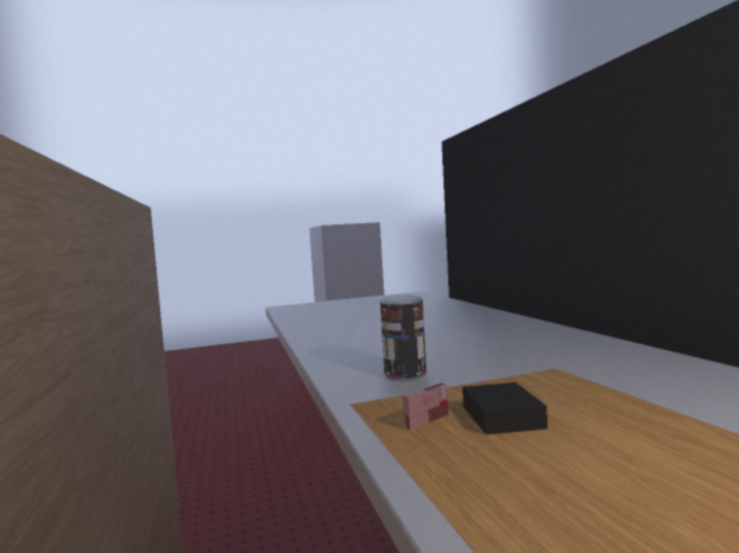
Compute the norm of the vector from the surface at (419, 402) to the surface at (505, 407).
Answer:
9.3 cm
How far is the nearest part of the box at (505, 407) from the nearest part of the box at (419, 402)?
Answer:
2.4 cm
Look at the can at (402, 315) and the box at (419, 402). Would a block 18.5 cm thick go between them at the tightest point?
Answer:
nope
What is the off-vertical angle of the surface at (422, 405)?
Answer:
0 degrees
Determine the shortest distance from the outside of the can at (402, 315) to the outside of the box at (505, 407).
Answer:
12.3 cm
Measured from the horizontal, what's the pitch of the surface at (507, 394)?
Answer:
0 degrees
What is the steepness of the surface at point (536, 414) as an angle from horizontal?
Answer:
90 degrees
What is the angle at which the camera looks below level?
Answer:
5 degrees
